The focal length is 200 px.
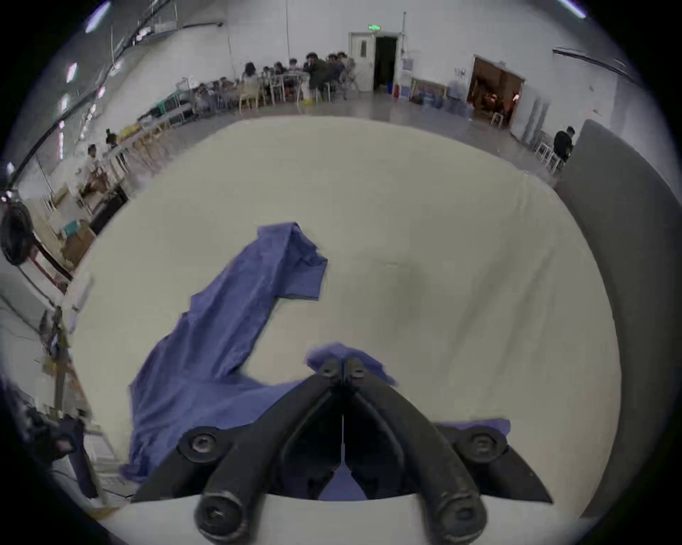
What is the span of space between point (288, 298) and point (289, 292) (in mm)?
11

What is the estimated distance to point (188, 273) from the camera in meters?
0.314

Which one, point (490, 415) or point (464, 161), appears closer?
point (490, 415)

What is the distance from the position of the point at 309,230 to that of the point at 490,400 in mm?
405

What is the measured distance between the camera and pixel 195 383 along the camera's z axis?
20.4 cm

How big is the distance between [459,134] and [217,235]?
3.899 metres

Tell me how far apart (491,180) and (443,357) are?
2.046ft

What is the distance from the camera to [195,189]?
0.484 meters

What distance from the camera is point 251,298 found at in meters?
0.267

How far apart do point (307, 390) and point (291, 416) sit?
0.049ft

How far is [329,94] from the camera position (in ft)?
10.774

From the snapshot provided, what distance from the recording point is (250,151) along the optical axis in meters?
0.603

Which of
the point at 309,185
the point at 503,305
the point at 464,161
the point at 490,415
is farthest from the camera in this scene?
the point at 464,161

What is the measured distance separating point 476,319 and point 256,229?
421 mm

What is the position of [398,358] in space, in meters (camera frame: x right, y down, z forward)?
(0.073, 0.110, 0.239)

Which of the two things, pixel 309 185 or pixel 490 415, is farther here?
pixel 309 185

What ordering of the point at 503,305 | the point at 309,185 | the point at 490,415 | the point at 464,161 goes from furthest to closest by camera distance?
the point at 464,161
the point at 309,185
the point at 503,305
the point at 490,415

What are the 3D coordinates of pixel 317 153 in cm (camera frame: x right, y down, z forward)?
(-7.4, -37.5, 55.7)

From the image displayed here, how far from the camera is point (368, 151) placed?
1.848 ft

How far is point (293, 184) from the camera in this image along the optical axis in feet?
1.483

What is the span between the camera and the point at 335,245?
0.342m

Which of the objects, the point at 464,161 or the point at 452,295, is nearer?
the point at 452,295

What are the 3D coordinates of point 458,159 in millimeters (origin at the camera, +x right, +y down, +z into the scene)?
(425, -410, 575)
